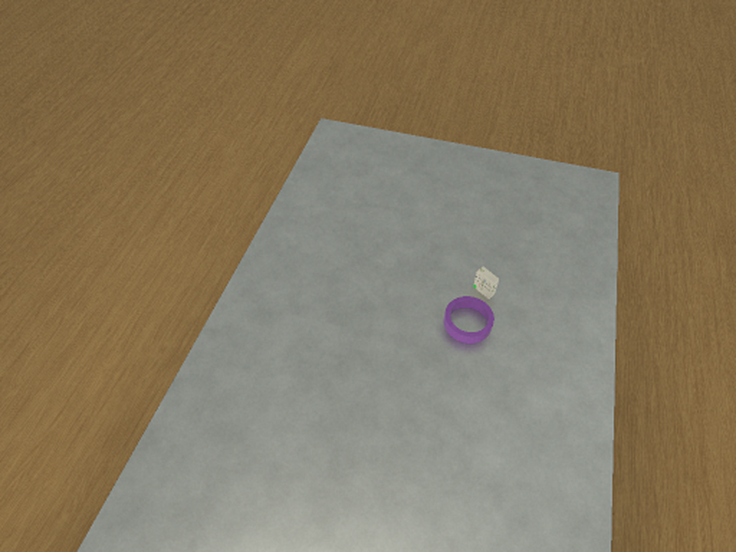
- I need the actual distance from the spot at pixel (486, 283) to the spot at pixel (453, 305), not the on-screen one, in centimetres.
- approx. 8.3 centimetres
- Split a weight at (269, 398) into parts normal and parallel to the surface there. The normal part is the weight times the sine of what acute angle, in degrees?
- approx. 90°
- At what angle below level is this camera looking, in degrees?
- approx. 52°
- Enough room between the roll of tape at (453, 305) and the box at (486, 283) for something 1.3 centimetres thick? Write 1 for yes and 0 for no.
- 1
